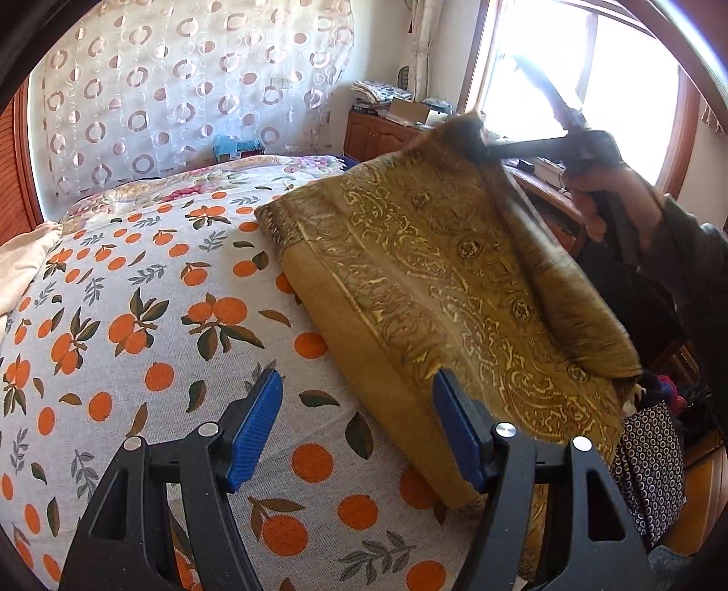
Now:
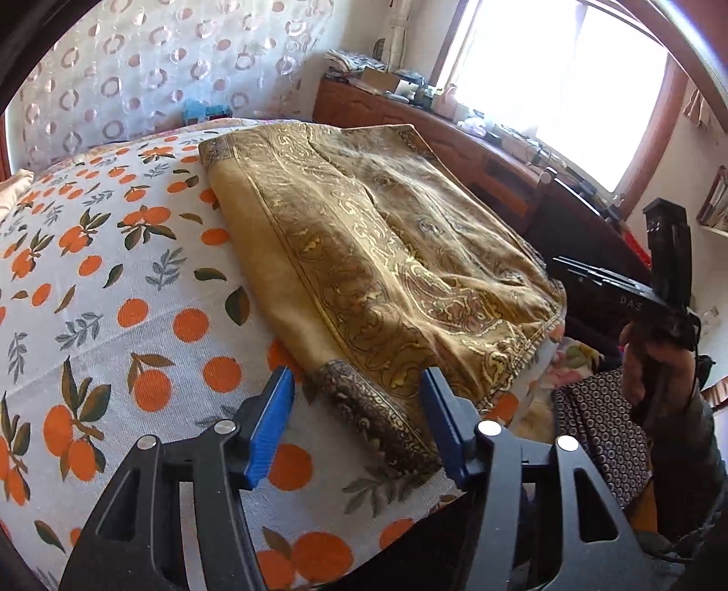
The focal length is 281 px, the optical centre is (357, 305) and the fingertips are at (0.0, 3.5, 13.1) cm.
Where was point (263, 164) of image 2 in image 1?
[340, 245]
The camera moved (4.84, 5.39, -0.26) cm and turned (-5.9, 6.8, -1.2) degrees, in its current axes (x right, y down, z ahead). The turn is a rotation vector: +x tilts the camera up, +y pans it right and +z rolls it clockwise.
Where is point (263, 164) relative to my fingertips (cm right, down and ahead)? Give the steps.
Match in image 1: (340, 245)
Lens distortion: too large to triangulate
Depth: about 20.4 cm
Right of the camera: about -7.8 cm
Down from the camera: about -11.8 cm
From the fingertips = (right, down, depth) - fingertips = (-7.8, -11.8, 20.4) - (0.0, 3.5, 13.1) = (-7.8, -15.3, 7.3) cm
Between the fingers? no
